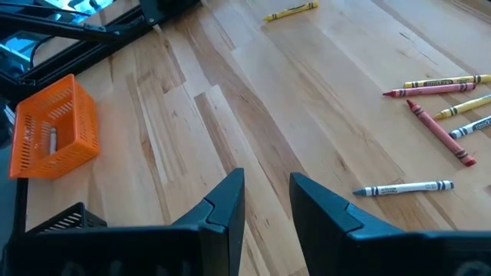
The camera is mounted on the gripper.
Straight-line range from the fingertips to the red crayon seen at (439, 131): 0.250 m.
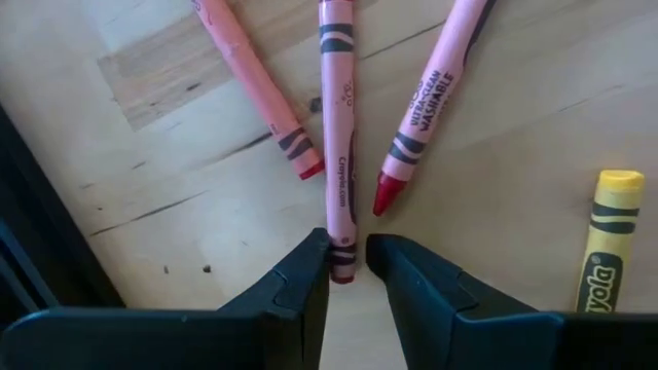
Straight-line range from the fingertips to the yellow crayon seen at (618, 198): 0.069 m.
